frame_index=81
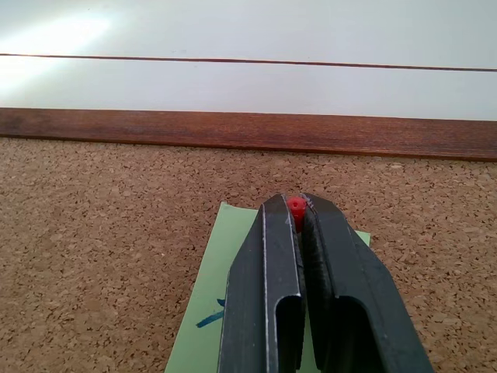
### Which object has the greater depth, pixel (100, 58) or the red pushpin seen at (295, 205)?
Pixel (100, 58) is further away.

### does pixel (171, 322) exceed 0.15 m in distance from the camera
no

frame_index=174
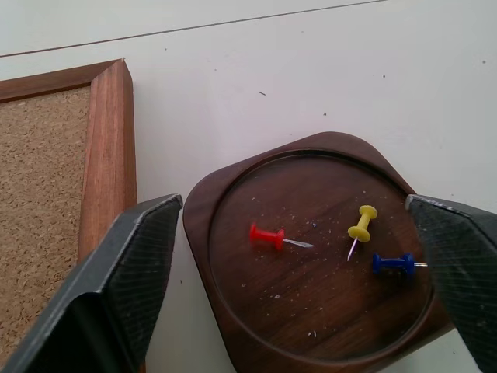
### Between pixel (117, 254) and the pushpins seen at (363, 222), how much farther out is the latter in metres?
The pushpins seen at (363, 222) is 0.061 m farther back.

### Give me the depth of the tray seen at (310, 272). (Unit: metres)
The tray seen at (310, 272) sits about 0.119 m away.

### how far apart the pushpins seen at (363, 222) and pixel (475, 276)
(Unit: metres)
About 0.054 m, straight-line.

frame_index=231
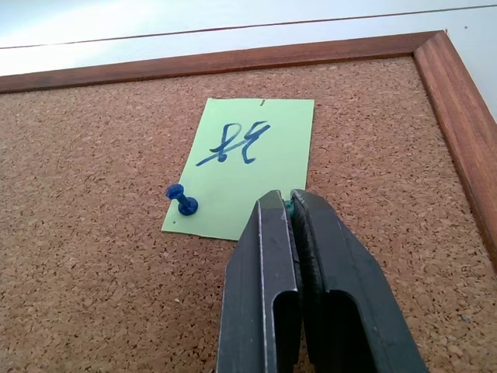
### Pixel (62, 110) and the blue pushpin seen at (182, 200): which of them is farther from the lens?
Pixel (62, 110), it's more distant.

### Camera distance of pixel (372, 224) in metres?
It's 0.105 m away.

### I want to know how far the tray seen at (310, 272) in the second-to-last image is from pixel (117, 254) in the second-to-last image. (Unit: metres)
I get 0.079 m.

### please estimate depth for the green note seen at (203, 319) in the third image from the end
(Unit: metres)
0.095 m.

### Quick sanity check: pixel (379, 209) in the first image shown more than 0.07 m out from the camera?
yes

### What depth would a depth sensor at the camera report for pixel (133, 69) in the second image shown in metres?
The depth is 0.199 m.

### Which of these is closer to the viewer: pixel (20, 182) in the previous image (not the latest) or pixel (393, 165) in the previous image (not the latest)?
Pixel (20, 182) in the previous image (not the latest), I think.

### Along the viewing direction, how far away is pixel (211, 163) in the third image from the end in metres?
Its depth is about 0.126 m.

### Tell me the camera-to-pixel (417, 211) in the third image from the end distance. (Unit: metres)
It's 0.103 m away.

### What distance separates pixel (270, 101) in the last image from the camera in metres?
I'd estimate 0.149 m.

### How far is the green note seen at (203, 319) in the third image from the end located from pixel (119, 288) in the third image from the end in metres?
They're about 0.032 m apart.

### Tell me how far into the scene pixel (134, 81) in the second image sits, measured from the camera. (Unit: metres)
Maybe 0.192 m.

